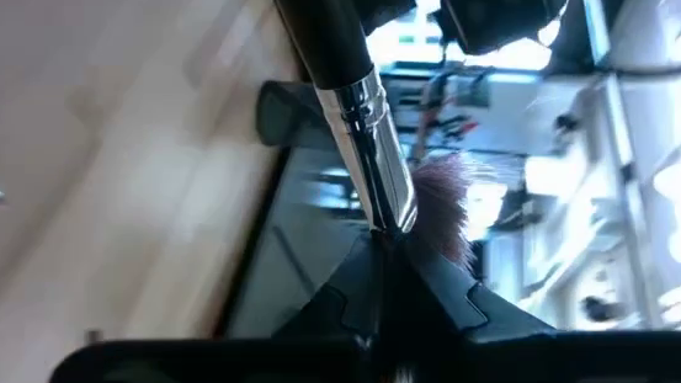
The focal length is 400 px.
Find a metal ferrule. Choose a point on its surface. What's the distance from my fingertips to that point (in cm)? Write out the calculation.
Where the fingertips would meet: at (396, 255), depth ≈ 10.9 cm
Metal ferrule: at (355, 106), depth ≈ 8.6 cm
Ahead = object depth - fingertip depth = 8.6 - 10.9 = -2.3 cm
Right of the fingertips ≈ -1.1 cm
Down from the fingertips ≈ -3.6 cm
Total distance = √(ahead² + right² + down²) = √((-2.3)² + (-1.1)² + (-3.6)²) = 4.4 cm
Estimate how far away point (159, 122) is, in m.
0.305
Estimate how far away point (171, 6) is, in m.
0.304
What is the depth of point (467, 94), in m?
3.930
